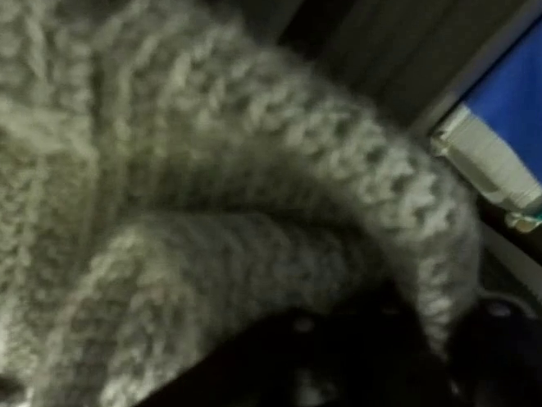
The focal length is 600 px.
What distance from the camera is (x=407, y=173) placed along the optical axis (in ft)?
0.40

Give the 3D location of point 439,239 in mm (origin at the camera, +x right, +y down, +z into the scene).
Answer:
(35, 7, 122)

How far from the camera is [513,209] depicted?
0.21 meters

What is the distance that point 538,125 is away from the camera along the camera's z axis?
0.631ft

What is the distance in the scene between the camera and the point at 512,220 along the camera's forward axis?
217mm

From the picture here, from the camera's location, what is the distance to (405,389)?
0.301 feet

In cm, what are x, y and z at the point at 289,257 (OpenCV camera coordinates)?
(0.4, 1.2, 13.5)

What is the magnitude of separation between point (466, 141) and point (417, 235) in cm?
10.4

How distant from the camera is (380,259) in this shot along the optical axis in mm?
139

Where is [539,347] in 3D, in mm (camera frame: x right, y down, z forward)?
(48, 26, 106)

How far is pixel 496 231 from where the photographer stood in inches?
19.15

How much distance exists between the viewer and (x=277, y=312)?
12.3 cm

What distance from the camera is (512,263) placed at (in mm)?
463

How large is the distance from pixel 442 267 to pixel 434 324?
13mm
